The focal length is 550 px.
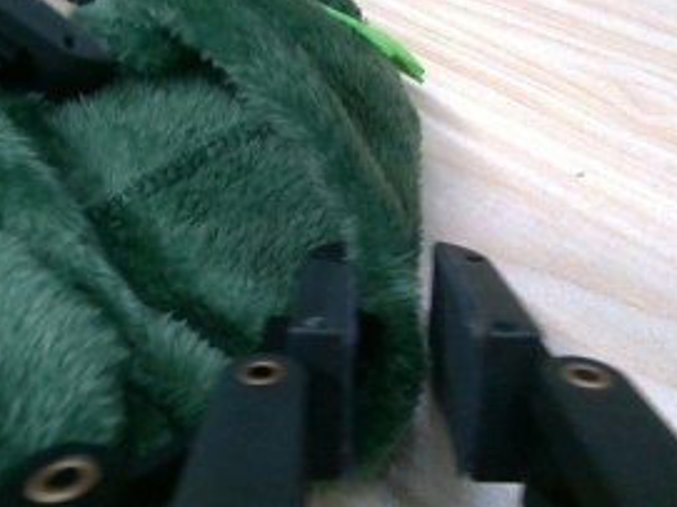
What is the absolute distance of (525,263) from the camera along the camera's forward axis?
0.402 ft

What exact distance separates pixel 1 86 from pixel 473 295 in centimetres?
10.6

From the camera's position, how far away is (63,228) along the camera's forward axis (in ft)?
0.277

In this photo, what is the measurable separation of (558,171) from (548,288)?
0.034m

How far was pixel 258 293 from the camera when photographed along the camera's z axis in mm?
95

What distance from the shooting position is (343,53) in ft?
0.312

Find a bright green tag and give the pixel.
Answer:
(375, 43)

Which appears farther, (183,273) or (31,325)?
(183,273)

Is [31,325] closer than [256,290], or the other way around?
[31,325]

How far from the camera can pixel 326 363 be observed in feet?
0.228

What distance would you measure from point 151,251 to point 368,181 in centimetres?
4.1

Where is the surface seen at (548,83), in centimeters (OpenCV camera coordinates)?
(5.9, -4.8, 15.2)

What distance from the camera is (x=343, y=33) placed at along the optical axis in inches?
3.81

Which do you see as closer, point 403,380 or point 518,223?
point 403,380

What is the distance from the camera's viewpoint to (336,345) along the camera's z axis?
69mm

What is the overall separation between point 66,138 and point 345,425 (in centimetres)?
8.6

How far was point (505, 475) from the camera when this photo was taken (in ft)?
0.238

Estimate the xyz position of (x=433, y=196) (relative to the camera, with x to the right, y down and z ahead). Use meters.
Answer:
(0.023, -0.014, 0.133)
